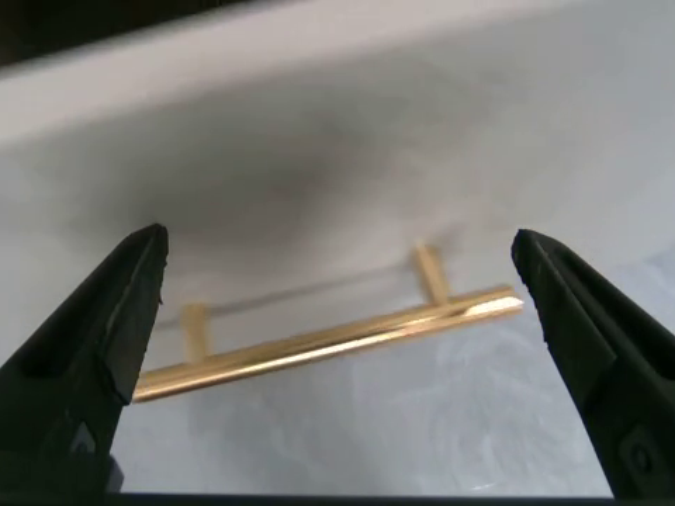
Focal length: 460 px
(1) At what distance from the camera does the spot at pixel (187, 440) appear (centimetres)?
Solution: roughly 57.3 cm
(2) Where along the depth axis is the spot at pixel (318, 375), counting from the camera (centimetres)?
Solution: roughly 58.6 cm
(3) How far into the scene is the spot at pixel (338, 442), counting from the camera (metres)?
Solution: roughly 0.558 m
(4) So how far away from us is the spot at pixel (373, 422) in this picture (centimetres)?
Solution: roughly 56.2 cm
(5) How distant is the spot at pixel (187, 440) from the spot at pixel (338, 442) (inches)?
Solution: roughly 7.6 in
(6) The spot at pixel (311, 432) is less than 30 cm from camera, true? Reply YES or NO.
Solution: NO
